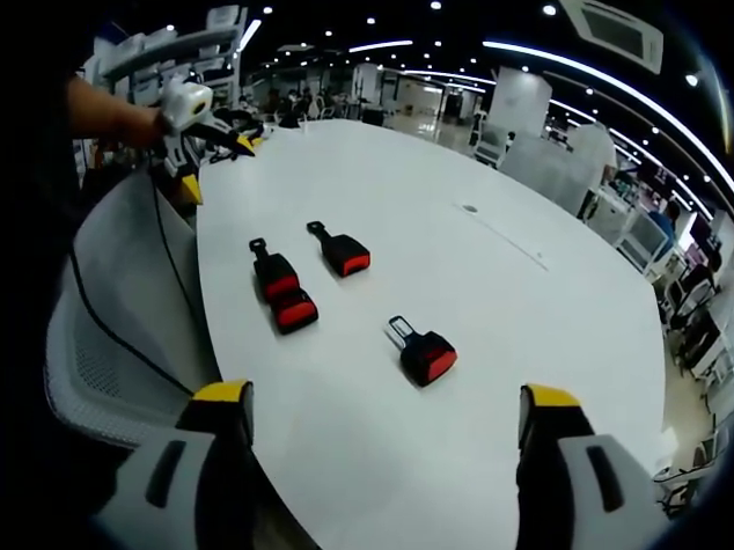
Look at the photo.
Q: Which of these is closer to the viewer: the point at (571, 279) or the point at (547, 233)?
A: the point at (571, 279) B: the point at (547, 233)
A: A
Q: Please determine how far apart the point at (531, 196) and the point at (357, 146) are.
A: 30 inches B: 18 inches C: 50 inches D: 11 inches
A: A
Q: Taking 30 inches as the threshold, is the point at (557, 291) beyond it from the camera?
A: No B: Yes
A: A
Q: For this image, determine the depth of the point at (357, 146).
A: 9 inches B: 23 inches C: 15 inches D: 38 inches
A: D
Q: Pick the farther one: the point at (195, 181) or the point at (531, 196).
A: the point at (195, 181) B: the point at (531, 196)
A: B
